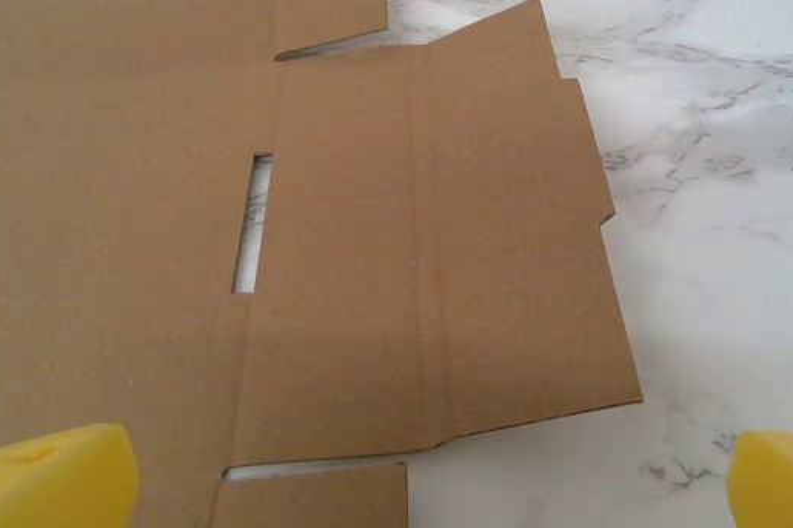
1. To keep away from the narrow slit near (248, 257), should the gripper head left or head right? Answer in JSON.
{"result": "right"}
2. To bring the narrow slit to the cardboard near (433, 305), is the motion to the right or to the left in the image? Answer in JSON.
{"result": "right"}
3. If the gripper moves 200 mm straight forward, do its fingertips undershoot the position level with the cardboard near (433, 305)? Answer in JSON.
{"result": false}
